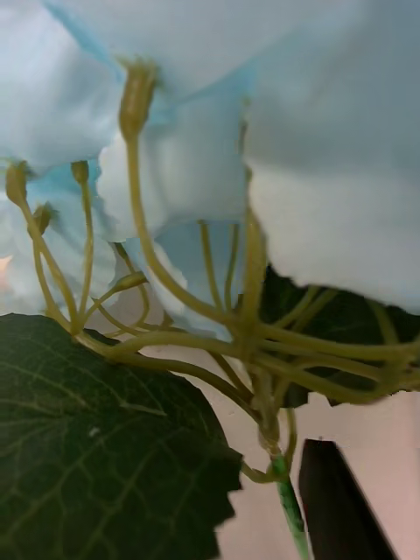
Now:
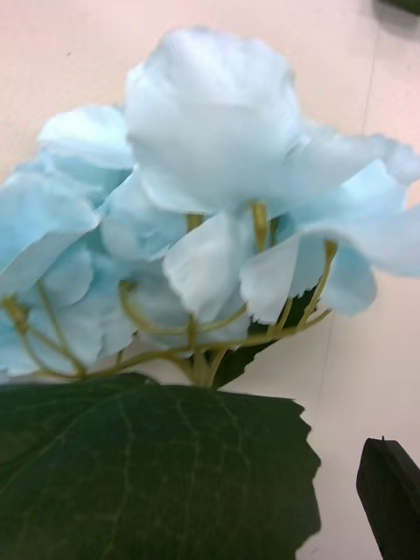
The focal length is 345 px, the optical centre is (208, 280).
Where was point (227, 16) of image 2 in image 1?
out of view
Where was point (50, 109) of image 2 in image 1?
out of view
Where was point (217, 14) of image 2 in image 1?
out of view
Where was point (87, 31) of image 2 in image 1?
out of view
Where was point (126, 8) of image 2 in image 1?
out of view
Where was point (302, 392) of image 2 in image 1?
out of view
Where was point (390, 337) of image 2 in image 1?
out of view
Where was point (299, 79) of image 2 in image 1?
out of view
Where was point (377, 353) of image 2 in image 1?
out of view
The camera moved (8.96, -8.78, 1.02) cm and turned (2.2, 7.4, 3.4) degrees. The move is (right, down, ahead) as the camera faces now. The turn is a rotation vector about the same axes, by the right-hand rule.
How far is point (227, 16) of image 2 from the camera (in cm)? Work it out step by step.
Match in image 1: out of view, so can't triangulate
Depth: about 16.5 cm
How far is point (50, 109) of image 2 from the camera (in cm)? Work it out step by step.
Match in image 1: out of view, so can't triangulate
Depth: about 14.2 cm
